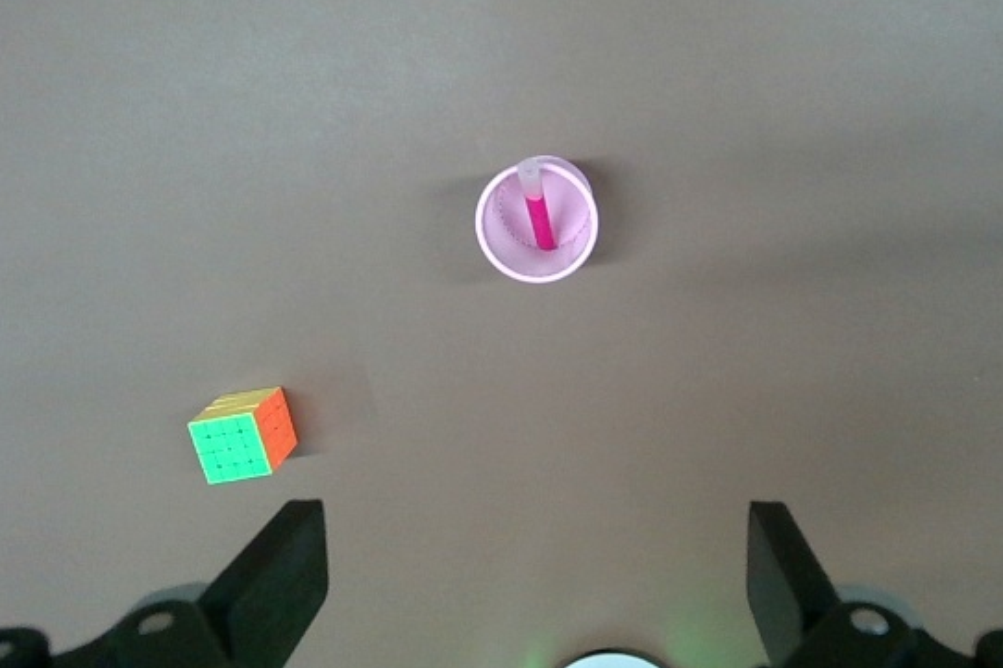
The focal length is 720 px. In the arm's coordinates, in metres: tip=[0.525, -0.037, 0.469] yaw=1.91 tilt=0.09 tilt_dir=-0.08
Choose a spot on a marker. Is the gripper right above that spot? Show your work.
Marker: pixel (539, 219)
Spot straight below the gripper: (591, 253)
Gap right in the image ≈ -0.040 m
Gap up in the image ≈ 0.035 m
Image right, in the arm's axes = (cos(yaw), sin(yaw)) = (cos(1.91), sin(1.91)) = (-0.333, 0.943)
Image up, in the arm's axes = (-sin(yaw), cos(yaw)) = (-0.943, -0.333)
Move = gap right · image right + gap up · image up = -0.040 · (-0.333, 0.943) + 0.035 · (-0.943, -0.333) = (-0.020, -0.049) m
Target = tip + move = (0.525, -0.037) + (-0.020, -0.049) = (0.505, -0.086) m
Distance to move = √((-0.020)² + (-0.049)²) = 0.053 m
Lined up (within 0.02 m)? 0.053 ≥ 0.02, so no
